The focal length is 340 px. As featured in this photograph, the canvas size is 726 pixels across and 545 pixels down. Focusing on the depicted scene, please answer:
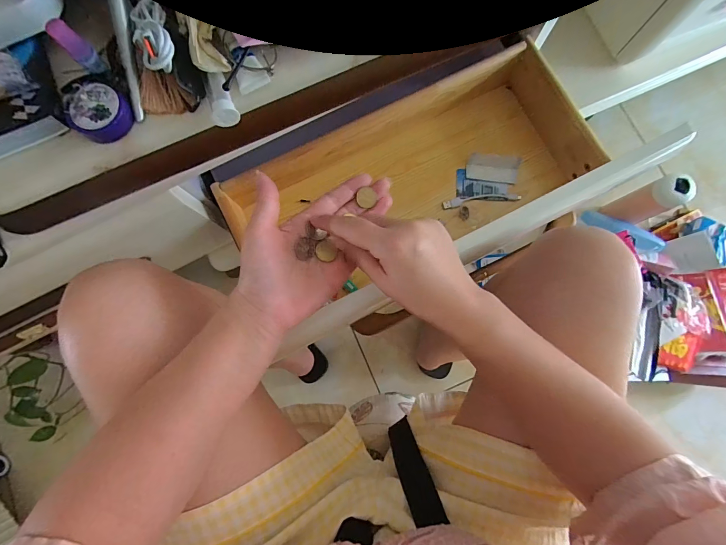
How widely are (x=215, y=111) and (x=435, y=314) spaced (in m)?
0.259

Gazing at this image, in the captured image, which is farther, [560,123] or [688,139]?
[560,123]

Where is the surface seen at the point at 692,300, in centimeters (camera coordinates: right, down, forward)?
(57.1, 4.8, 59.3)

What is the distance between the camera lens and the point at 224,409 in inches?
10.40

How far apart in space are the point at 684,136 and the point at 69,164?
647mm

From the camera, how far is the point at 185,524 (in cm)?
28.9

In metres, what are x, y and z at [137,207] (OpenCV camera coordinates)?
(-0.269, -0.077, 0.408)

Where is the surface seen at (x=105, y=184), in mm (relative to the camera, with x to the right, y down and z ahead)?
(-260, -88, 345)

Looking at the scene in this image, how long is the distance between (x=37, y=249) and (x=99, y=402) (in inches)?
8.99

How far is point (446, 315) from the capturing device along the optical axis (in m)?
0.274

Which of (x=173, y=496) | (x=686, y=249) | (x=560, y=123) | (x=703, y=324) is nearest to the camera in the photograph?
(x=173, y=496)

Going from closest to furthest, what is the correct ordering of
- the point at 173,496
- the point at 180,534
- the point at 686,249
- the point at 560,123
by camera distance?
1. the point at 173,496
2. the point at 180,534
3. the point at 560,123
4. the point at 686,249

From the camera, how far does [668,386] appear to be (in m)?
0.678

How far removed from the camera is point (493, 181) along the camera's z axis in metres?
0.559

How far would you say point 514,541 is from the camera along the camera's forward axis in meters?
0.322

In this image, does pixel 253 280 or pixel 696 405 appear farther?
pixel 696 405

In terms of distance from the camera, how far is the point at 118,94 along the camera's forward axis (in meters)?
0.306

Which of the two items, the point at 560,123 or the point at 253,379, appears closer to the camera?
the point at 253,379

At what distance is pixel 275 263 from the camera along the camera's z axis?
11.02 inches

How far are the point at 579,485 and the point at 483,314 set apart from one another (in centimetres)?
15.9

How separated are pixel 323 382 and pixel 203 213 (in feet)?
1.450

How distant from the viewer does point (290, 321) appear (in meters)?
0.290

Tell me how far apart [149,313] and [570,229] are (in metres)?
0.398
